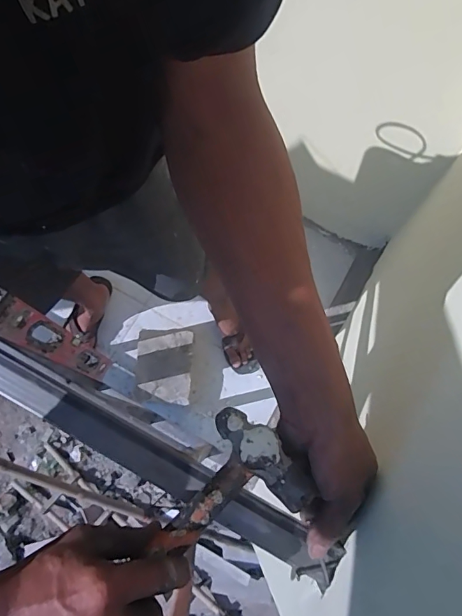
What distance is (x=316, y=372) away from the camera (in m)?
0.34

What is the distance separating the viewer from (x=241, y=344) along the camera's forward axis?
4.283ft

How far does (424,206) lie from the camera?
3.632 ft

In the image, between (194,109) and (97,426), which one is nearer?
(194,109)

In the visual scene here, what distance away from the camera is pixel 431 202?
1.08 m

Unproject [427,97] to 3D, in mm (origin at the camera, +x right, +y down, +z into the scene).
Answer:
(380, -407, 881)

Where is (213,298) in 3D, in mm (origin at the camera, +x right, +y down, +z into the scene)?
(-51, -26, 1244)

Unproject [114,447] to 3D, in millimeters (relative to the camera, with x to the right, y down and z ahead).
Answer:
(-104, 124, 384)

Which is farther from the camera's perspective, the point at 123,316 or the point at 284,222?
the point at 123,316

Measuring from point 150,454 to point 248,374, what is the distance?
920mm

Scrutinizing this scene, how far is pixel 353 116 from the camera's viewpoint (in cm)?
101.2

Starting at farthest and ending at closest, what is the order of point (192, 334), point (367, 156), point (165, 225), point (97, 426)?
1. point (192, 334)
2. point (367, 156)
3. point (165, 225)
4. point (97, 426)

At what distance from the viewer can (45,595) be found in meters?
0.26

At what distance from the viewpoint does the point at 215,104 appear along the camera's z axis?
1.018 feet

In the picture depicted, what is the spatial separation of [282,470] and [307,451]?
0.03 metres

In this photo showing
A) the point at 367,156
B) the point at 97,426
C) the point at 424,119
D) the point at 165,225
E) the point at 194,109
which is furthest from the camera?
the point at 367,156

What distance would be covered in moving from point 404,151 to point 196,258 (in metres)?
0.58

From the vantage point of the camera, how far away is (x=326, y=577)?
1.161 ft

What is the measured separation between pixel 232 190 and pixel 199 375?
3.371ft

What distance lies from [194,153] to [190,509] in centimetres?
26.8

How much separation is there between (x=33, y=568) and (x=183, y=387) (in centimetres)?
94.9

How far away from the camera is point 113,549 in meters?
0.30

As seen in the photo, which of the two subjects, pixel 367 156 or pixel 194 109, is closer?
pixel 194 109
